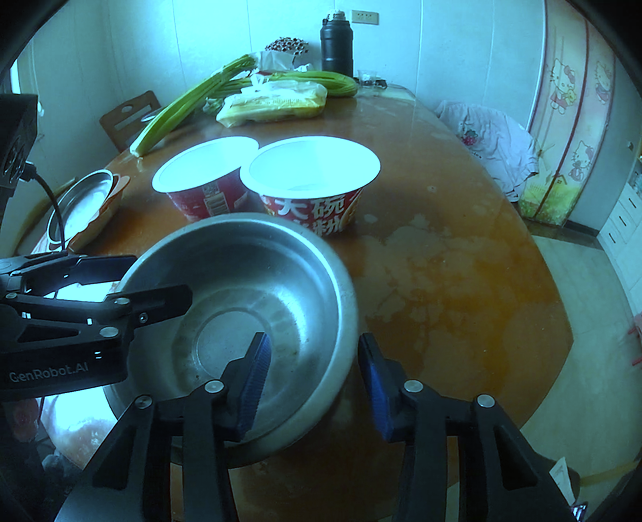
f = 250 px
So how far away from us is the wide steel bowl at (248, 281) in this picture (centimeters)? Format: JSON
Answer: {"result_cm": 16}
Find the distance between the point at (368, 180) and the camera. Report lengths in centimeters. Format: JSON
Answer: {"result_cm": 16}
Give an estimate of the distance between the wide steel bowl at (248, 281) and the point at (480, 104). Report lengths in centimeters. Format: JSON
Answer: {"result_cm": 144}
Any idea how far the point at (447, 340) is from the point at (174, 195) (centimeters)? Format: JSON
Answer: {"result_cm": 24}
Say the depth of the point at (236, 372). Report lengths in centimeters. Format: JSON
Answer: {"result_cm": 9}
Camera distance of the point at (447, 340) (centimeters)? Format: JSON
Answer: {"result_cm": 14}
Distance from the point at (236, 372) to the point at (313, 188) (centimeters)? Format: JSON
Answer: {"result_cm": 20}
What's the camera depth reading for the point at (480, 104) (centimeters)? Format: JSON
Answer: {"result_cm": 85}
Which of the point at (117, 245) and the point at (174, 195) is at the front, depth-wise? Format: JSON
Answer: {"result": "point at (174, 195)"}
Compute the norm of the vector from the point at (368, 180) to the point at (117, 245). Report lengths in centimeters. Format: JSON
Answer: {"result_cm": 27}
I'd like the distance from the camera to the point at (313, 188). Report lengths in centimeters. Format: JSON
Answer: {"result_cm": 23}
